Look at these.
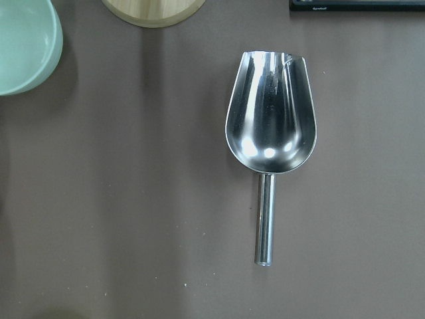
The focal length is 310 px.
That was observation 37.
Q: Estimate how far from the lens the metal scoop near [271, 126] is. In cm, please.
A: 34.5 cm
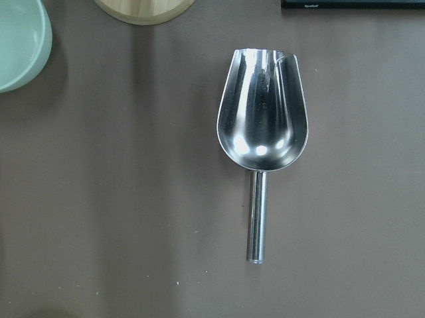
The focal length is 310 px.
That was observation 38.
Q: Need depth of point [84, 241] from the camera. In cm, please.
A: 36.6 cm
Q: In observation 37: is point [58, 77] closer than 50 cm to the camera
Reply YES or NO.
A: YES
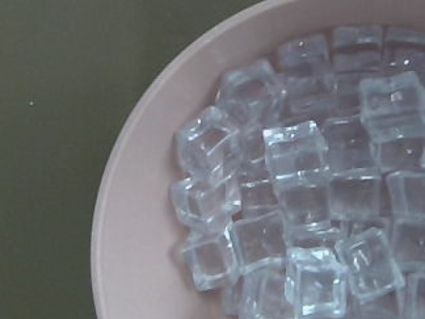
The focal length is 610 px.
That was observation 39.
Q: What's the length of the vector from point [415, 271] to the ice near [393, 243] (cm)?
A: 1.4 cm
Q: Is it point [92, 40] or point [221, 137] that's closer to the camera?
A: point [221, 137]
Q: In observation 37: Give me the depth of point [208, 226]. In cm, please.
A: 36.8 cm
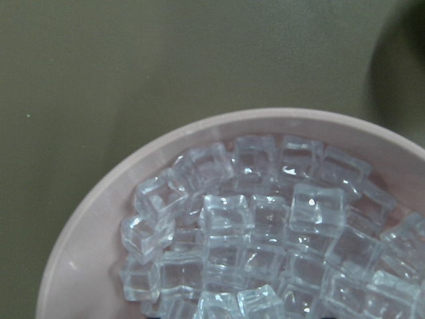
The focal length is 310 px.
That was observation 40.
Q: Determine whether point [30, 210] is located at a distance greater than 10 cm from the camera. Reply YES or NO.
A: YES
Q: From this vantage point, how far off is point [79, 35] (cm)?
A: 21.2 cm
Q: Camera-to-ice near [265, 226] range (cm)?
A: 16.7 cm
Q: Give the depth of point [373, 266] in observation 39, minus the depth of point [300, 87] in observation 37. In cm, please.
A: -8.8 cm
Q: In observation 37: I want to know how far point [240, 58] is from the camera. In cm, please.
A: 36.5 cm
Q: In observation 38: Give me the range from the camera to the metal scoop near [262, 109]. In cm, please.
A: 34.4 cm
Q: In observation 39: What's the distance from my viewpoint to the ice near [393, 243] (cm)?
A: 24.8 cm
